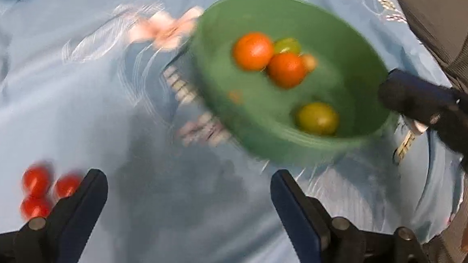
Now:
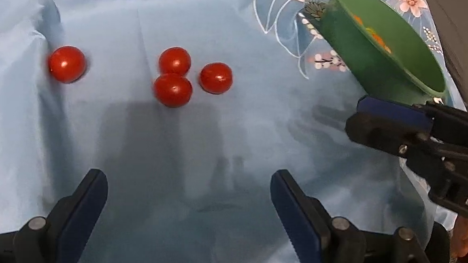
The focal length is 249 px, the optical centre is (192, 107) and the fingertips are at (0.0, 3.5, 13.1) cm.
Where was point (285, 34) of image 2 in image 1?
[157, 100]
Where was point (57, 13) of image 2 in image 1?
out of view
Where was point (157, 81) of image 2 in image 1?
[23, 203]
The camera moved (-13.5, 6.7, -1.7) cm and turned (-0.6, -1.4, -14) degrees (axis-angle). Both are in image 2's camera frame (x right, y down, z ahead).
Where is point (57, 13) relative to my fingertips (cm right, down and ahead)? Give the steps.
In image 1: out of view, so can't triangulate
Depth by eye ≈ 22.0 cm
Right of the camera ≈ -14.2 cm
Down from the camera ≈ -9.9 cm
From the fingertips = (right, down, depth) - fingertips = (-14.2, -9.9, 22.0) - (0.0, 3.5, 13.1) = (-14.2, -13.4, 8.9) cm
Would the fingertips close on that exact spot? no
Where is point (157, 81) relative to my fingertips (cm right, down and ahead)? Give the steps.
In image 1: (23, 203)
Lens distortion: too large to triangulate
Depth by eye ≈ 18.9 cm
Right of the camera = (x - centre x) · depth / focal length = (157 - 192) · 18.9 / 249 = -2.7 cm
Down from the camera = (y - centre y) · depth / focal length = (81 - 107) · 18.9 / 249 = -2.0 cm
From the fingertips = (right, down, depth) - fingertips = (-2.7, -2.0, 18.9) - (0.0, 3.5, 13.1) = (-2.7, -5.5, 5.8) cm
Would the fingertips close on that exact spot? no
